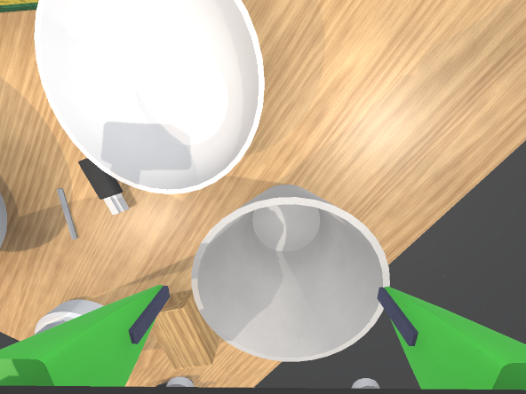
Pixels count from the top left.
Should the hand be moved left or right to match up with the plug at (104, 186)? left
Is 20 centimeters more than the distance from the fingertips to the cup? Yes
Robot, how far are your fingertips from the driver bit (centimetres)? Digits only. 21.2
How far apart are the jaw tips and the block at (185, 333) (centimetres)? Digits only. 15.8
